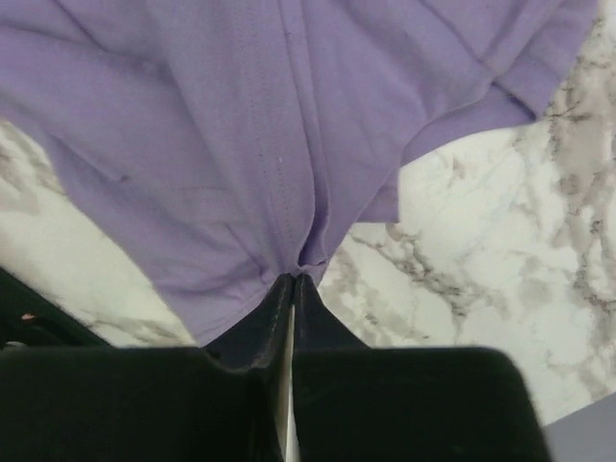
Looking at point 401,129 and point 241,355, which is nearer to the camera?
point 241,355

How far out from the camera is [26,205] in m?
0.221

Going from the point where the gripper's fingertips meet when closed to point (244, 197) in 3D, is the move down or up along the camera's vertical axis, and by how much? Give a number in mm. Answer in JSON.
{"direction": "up", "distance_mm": 37}

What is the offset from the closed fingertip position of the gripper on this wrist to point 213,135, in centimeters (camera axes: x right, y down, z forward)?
(-3.8, -6.4, 2.2)

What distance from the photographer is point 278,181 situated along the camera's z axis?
17.9 cm

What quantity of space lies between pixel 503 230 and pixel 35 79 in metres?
0.261

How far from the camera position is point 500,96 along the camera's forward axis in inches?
7.75

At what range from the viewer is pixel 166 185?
7.55 inches

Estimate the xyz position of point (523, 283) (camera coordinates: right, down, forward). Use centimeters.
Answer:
(14.5, 3.4, 25.6)

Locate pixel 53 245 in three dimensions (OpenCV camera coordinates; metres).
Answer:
(-0.161, 0.008, 0.233)

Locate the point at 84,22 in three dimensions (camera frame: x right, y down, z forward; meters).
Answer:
(-0.107, -0.100, 0.177)

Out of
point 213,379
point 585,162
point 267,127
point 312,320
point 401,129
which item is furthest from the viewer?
point 585,162

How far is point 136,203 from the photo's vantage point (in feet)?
0.662

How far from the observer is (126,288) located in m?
0.248

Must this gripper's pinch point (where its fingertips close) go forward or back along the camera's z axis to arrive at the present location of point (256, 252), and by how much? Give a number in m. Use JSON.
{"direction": "forward", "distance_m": 0.067}

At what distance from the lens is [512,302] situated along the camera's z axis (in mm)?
262

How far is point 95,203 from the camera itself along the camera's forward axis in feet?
0.650

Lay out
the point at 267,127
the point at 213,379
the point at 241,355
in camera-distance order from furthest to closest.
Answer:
1. the point at 267,127
2. the point at 241,355
3. the point at 213,379

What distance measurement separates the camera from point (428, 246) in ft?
0.791

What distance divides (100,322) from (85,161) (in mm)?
126

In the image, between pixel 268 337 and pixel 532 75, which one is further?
pixel 532 75

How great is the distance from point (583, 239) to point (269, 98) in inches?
8.56

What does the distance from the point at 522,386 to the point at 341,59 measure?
17.9cm

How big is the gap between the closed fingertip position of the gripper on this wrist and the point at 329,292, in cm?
10.8

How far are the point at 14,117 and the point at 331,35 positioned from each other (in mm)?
162

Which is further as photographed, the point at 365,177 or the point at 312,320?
the point at 365,177

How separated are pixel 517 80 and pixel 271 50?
123 mm
